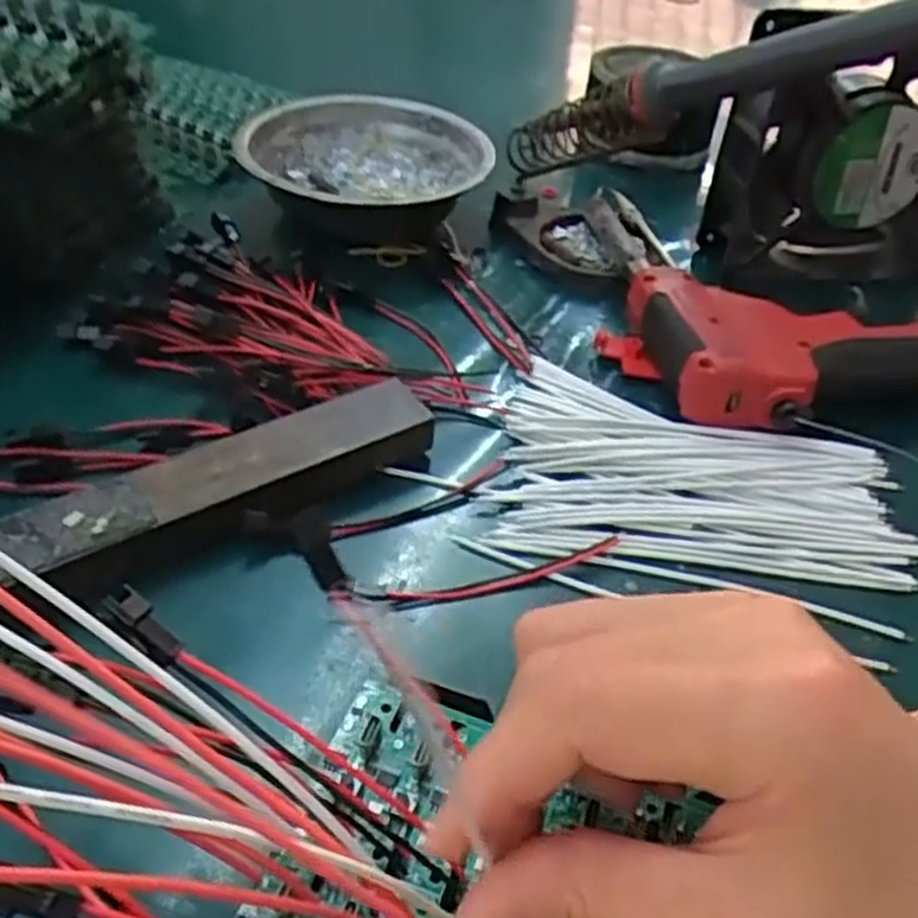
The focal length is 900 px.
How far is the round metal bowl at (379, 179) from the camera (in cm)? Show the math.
Edge pixels: (234, 156), (495, 156)
Actual span ≈ 14.4 cm
Span in the image = 495 - 234 = 261 px
Distance = focal length · actual span / span in the image = 900 · 14.4 / 261 = 49.7 cm
